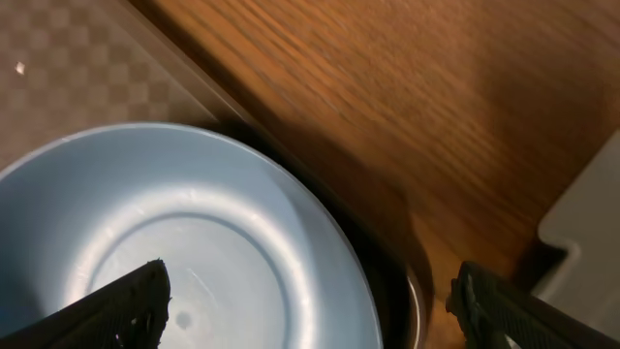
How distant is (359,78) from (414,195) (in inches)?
2.93

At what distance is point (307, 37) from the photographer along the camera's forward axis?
0.612ft

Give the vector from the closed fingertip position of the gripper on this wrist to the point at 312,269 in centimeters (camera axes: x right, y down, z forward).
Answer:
(0.3, 1.4, 6.5)

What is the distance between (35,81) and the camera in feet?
0.62

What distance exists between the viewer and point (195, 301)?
17.5cm

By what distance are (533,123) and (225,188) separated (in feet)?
0.58

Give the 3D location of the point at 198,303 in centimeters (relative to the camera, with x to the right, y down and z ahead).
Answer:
(-6.1, 7.3, 17.5)

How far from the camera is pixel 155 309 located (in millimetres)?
86

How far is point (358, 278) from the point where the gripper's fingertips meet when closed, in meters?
0.04

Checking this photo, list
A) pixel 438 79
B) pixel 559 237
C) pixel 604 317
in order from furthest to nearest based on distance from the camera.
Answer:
pixel 438 79 > pixel 559 237 > pixel 604 317

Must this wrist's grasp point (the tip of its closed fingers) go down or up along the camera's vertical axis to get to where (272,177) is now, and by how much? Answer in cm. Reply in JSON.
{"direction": "up", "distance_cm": 3.3}

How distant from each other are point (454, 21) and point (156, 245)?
21.7cm

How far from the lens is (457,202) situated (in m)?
0.18

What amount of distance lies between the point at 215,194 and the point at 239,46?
0.09 metres

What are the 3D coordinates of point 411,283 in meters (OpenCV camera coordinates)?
(0.055, 0.058, 0.166)

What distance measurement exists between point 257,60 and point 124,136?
87mm

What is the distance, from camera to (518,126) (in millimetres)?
178

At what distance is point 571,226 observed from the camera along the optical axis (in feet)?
0.50

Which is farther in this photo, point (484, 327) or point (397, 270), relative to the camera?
point (397, 270)

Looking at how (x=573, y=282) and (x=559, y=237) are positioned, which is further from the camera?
(x=559, y=237)

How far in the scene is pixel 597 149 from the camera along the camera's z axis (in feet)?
0.58

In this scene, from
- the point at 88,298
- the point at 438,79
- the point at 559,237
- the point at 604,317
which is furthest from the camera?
the point at 438,79

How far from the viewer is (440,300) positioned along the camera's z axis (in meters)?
0.17

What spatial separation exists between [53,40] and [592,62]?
0.32 meters

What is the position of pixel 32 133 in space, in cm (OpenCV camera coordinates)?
(-16.4, -2.4, 18.6)

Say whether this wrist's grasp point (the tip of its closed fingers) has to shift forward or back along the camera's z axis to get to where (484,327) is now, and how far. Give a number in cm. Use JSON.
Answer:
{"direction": "back", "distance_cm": 2.0}
